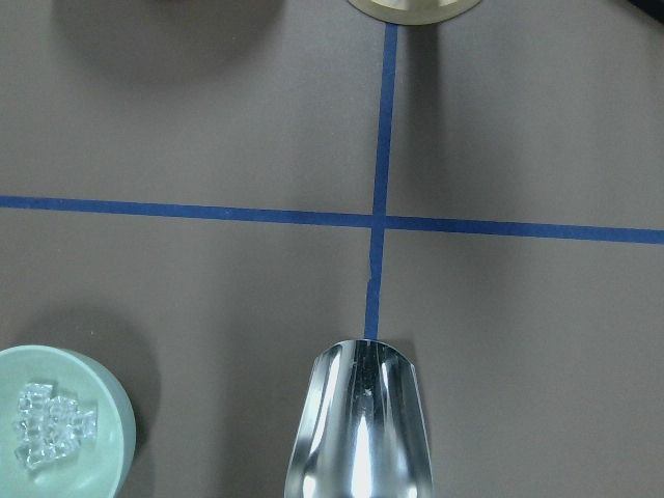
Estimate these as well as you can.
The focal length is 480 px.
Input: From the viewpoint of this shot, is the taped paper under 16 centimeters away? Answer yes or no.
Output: not in the image
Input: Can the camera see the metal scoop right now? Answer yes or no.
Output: yes
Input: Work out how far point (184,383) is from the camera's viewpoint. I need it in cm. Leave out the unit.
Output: 37.2
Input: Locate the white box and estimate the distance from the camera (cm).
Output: not visible
